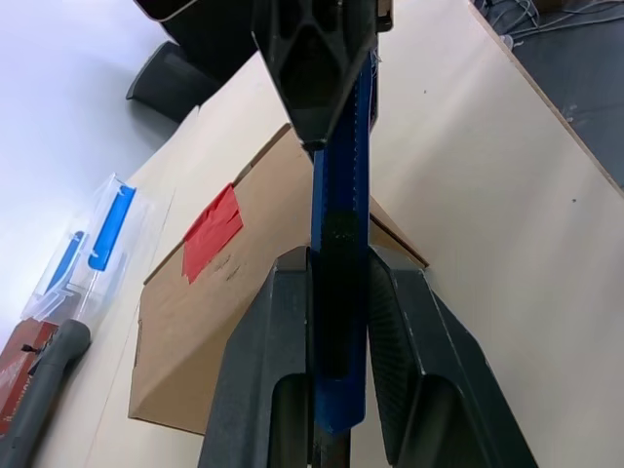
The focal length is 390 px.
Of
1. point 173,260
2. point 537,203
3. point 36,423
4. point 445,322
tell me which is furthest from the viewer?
point 36,423

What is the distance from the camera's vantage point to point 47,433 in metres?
0.465

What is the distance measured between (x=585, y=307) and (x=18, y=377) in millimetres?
660

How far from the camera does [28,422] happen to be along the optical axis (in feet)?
1.507

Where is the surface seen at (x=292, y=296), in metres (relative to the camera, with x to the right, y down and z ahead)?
(-0.004, 0.011, 0.071)

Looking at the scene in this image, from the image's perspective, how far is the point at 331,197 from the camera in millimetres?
92

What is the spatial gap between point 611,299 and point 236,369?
0.457 feet

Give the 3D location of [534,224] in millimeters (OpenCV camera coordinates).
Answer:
(101, -5, 174)

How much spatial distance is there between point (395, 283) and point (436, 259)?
13.4 centimetres

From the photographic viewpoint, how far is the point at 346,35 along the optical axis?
0.075 meters

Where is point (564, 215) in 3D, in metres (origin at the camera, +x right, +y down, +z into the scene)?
(0.110, -0.009, 0.167)

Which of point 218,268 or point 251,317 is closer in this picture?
point 251,317

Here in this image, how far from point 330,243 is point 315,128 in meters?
0.026

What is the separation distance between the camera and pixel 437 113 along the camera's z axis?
0.272 m

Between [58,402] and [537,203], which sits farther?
[58,402]

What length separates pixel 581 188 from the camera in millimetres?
169

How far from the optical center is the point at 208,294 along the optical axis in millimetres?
188

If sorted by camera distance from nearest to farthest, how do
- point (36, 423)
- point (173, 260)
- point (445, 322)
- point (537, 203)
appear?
point (445, 322)
point (537, 203)
point (173, 260)
point (36, 423)

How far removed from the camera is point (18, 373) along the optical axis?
1.730 feet

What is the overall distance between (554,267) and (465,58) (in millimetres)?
199

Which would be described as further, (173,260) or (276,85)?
(173,260)

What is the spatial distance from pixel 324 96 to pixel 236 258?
0.120 metres

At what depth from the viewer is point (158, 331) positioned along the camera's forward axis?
0.692 ft
